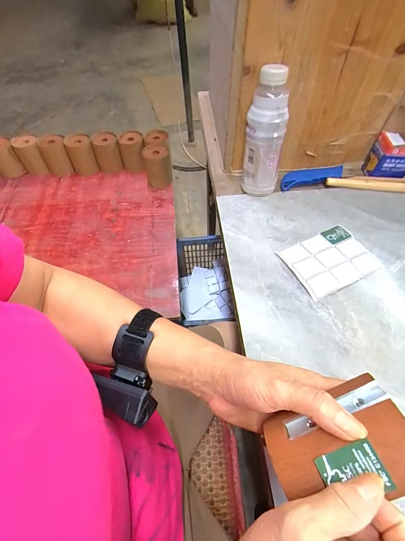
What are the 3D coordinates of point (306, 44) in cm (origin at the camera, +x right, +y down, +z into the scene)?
(15.2, -33.0, 41.0)

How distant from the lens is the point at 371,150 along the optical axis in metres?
0.558

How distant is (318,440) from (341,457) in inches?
0.67

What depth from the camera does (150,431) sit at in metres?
0.316

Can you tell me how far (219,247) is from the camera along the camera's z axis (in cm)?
108.9

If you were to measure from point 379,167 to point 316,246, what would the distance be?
0.242m

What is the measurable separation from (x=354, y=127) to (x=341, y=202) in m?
0.140

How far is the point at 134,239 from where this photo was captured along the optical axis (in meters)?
0.809

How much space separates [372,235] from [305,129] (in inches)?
8.98

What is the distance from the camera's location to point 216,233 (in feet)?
3.510

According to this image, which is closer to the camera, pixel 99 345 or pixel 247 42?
pixel 99 345

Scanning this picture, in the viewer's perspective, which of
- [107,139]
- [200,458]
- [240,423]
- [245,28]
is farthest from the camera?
[107,139]

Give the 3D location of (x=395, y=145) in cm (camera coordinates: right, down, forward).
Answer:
(35.0, -22.6, 50.8)

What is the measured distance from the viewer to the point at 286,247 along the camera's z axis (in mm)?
466

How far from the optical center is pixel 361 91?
18.23 inches

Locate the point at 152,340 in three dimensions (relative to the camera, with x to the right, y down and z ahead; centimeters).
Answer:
(-4.9, 6.8, 27.3)

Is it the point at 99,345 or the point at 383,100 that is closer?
the point at 99,345

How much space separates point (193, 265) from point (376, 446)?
98.9cm

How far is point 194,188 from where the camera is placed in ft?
5.196

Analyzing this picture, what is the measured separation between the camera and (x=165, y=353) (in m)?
0.267

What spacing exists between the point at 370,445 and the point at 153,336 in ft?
0.625

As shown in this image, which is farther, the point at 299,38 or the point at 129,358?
the point at 299,38

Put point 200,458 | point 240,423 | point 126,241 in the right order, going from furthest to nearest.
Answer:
point 126,241 → point 200,458 → point 240,423
